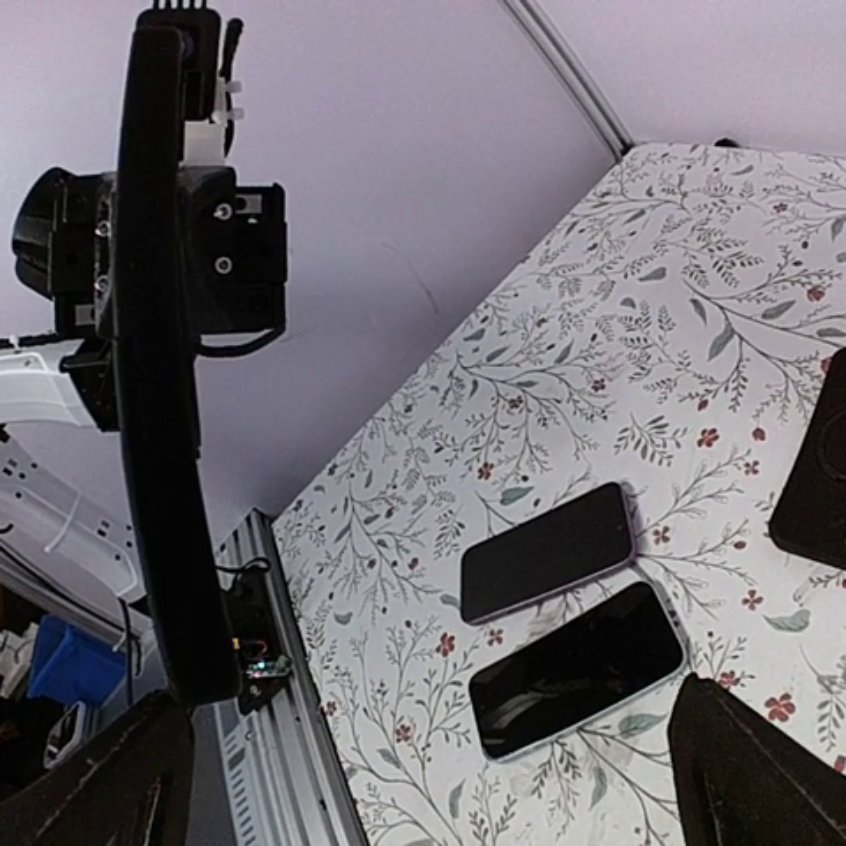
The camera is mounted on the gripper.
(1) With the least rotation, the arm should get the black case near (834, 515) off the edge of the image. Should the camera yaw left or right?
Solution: left
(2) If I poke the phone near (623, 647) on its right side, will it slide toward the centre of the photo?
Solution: yes
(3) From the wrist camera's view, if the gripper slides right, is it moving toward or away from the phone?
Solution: toward
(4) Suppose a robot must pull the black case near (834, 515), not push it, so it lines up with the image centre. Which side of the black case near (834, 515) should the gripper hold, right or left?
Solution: left
